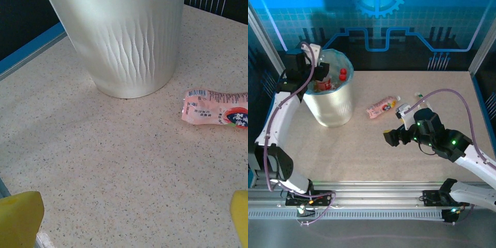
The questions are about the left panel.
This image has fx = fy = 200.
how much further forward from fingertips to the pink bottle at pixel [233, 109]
26.5 cm

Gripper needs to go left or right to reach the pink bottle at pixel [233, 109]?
right

